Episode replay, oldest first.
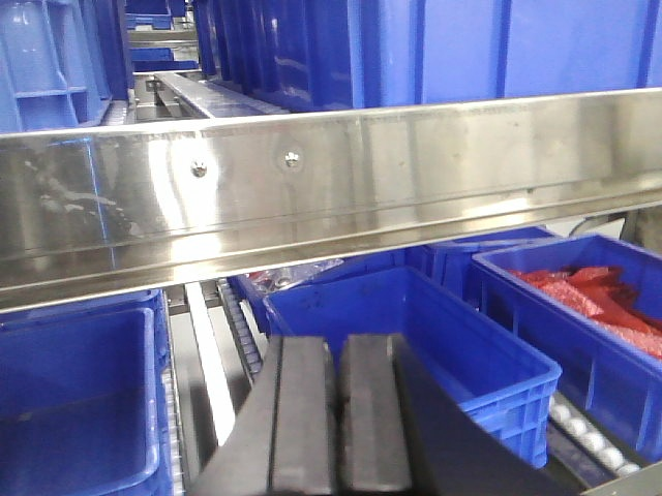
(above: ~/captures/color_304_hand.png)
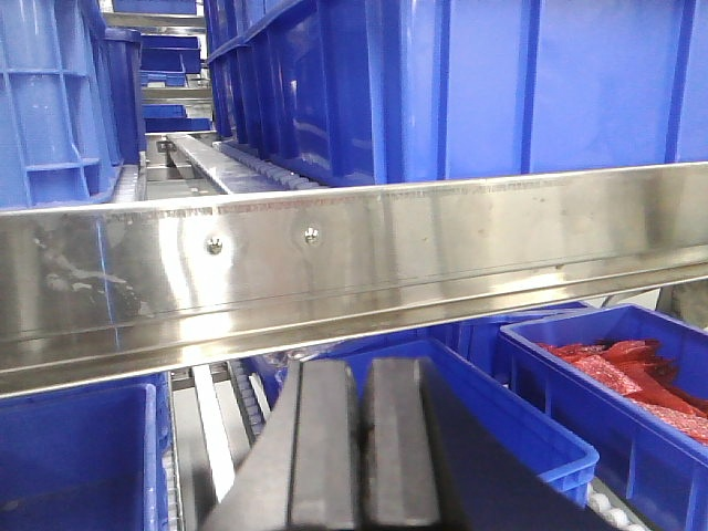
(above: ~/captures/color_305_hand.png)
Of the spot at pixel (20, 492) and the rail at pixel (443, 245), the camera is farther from the spot at pixel (20, 492).
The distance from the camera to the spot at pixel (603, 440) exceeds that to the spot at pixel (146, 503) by 35.0 cm.
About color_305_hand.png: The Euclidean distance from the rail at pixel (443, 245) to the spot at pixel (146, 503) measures 35.8 cm.
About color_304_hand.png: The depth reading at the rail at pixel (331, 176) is 33.9 cm.
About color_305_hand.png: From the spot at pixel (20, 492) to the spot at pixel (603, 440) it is 89.8 cm.
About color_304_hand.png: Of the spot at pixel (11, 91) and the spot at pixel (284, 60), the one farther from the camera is the spot at pixel (284, 60).
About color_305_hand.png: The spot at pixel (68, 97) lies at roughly 32.5 cm from the camera.
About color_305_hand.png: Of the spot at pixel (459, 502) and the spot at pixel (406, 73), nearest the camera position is the spot at pixel (459, 502).
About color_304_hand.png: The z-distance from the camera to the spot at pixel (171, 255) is 31.7 cm.
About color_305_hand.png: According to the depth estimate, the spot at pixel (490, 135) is 38.2 cm from the camera.
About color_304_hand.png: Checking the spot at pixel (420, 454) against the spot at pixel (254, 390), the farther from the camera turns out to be the spot at pixel (254, 390).
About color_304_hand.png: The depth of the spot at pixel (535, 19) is 37.5 cm.
